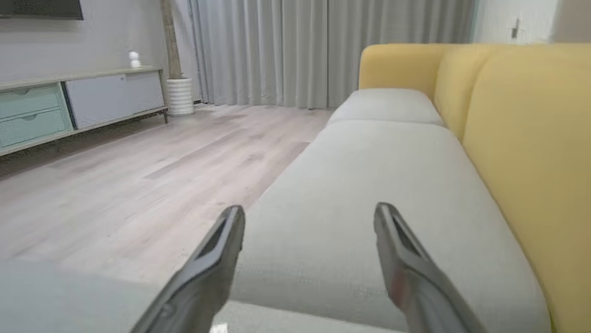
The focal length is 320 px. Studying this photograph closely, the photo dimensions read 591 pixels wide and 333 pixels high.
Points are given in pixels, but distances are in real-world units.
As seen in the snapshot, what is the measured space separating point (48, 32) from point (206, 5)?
172.3 cm

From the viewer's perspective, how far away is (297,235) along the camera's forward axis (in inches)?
22.68

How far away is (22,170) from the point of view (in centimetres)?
193.3

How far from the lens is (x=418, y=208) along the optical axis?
0.647m

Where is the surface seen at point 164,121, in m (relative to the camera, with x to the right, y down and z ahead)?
(-1.229, -0.417, 3.086)

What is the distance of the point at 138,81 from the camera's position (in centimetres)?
262.6

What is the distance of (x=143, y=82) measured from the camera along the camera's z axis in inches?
105.53

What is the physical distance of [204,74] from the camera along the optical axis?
385.5 cm

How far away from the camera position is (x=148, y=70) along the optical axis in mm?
2713

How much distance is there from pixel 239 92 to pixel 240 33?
618mm

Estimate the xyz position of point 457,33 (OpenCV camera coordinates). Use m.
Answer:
(1.488, -1.216, 2.967)

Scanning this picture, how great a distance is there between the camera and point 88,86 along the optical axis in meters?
2.215

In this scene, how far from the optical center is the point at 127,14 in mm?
2870

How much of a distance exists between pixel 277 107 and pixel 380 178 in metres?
2.954

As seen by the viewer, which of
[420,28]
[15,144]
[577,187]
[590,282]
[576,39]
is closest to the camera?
[590,282]

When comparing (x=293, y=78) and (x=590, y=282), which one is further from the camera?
(x=293, y=78)

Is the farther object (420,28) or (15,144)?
(420,28)

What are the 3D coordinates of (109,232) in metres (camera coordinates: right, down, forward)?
(-0.730, 0.262, 1.262)

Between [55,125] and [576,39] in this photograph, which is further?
[55,125]

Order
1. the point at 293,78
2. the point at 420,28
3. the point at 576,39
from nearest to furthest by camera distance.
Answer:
the point at 576,39 < the point at 420,28 < the point at 293,78

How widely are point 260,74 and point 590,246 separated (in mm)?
3537

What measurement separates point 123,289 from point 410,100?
6.122 ft

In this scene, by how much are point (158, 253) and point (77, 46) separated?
2.130m
